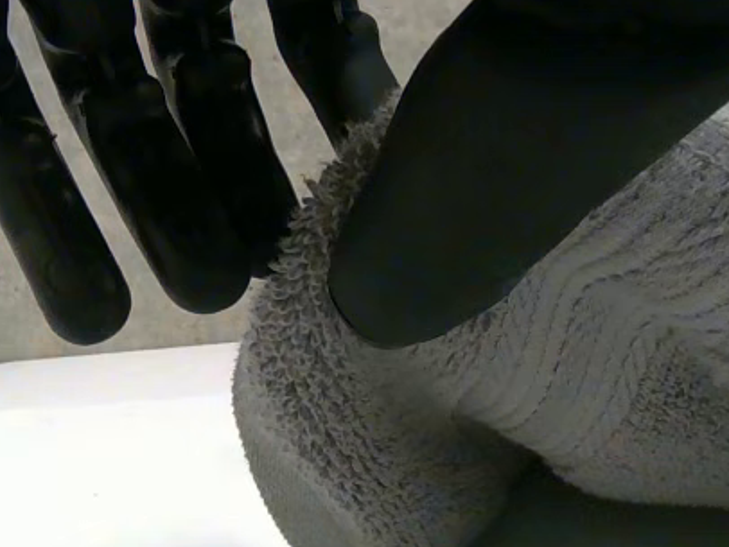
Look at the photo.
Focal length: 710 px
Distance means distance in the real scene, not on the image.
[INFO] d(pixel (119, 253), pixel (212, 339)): 11.7 centimeters
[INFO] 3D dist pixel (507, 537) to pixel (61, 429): 29.1 centimeters
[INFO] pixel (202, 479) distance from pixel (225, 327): 32.3 centimeters
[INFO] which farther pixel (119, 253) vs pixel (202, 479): Pixel (119, 253)
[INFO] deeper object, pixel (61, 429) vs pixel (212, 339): Pixel (212, 339)
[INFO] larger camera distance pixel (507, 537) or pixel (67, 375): Pixel (67, 375)
